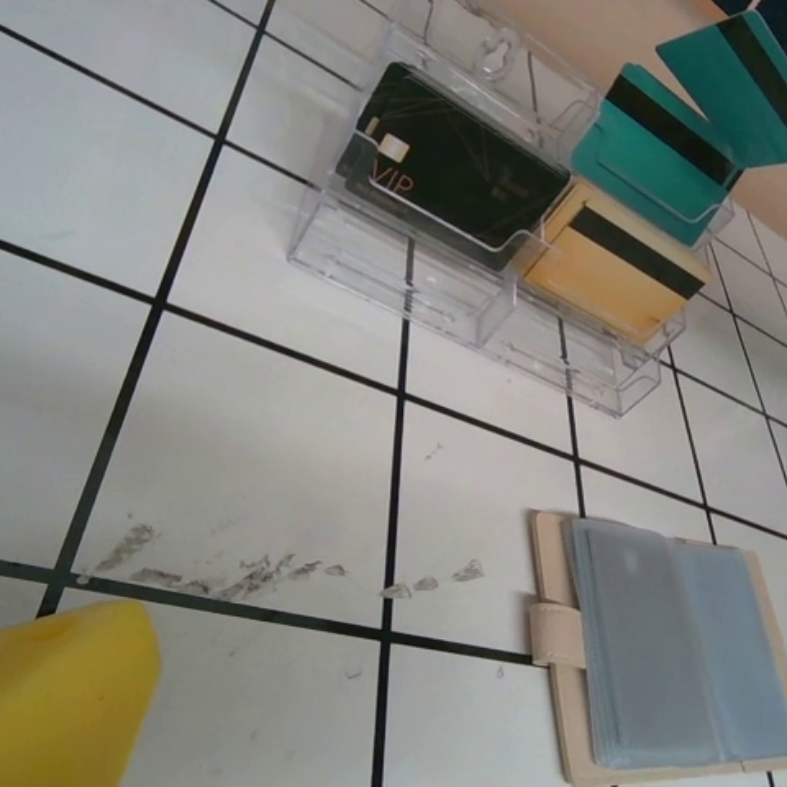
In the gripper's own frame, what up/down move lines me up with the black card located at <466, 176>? Shift 3.3 centimetres up.
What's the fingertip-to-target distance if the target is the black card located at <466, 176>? It's 22.7 centimetres.
